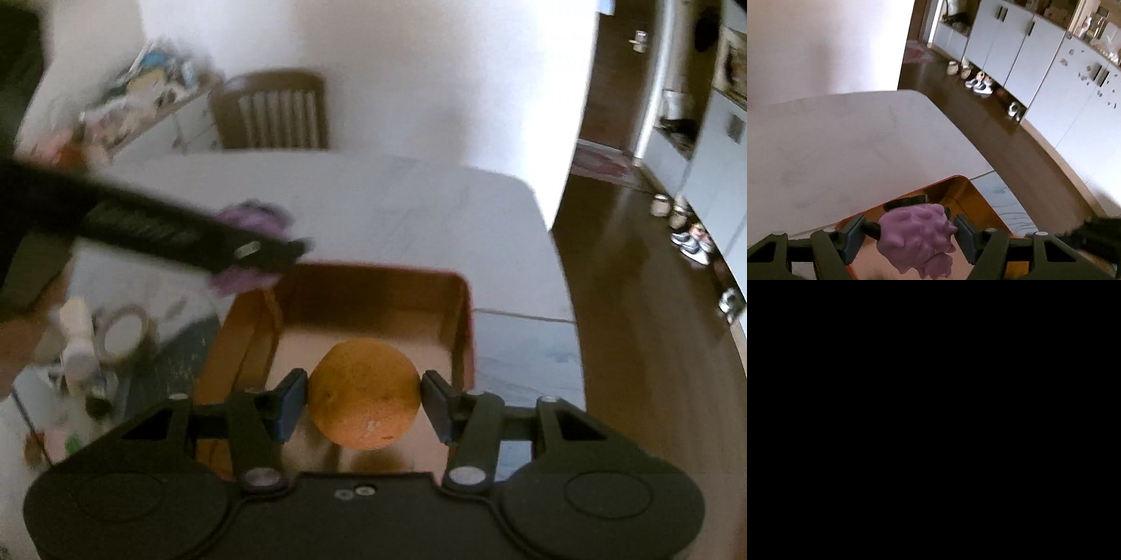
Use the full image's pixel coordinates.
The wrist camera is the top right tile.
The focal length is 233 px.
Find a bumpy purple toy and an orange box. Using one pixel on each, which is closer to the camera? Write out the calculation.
Bumpy purple toy: at (917, 240), depth ≈ 13.0 cm
Orange box: at (978, 201), depth ≈ 28.4 cm
Compare the depths: 13.0 < 28.4
Closer to the camera: bumpy purple toy
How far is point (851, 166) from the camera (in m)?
0.35
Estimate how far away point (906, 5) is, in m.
0.95
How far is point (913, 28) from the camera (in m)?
2.66
